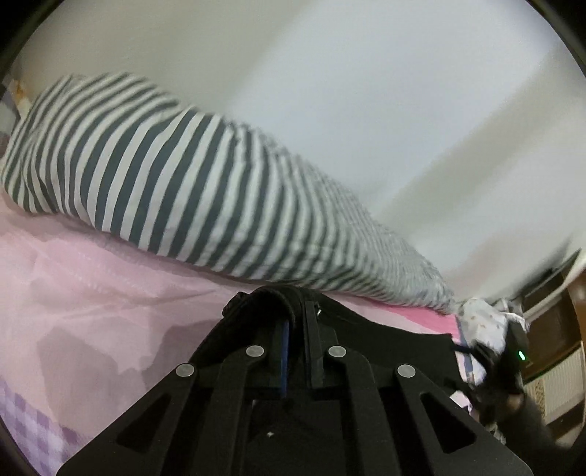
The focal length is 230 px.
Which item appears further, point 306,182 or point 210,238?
point 306,182

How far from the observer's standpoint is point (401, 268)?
1.064ft

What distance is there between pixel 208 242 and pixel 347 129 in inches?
9.94

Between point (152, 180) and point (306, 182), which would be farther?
point (306, 182)

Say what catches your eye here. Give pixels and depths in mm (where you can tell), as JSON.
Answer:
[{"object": "black pants", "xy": [385, 330], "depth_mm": 224}, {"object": "pink sheet", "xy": [92, 293]}]

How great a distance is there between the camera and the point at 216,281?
211 mm

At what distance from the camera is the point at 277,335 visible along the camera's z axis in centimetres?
8.8

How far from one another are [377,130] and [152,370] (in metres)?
0.391

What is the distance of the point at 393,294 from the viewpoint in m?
0.325

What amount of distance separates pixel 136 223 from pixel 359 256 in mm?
218

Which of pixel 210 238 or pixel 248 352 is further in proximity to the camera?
pixel 210 238

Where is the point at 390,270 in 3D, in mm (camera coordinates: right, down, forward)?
(136, 31, 295)

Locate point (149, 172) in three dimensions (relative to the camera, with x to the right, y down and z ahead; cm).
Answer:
(-10.0, -5.2, 12.7)

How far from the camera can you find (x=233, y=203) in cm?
16.6

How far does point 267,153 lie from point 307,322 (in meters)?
0.178

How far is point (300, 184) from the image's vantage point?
0.219 metres

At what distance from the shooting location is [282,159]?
0.747ft

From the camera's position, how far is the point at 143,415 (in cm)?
4.2
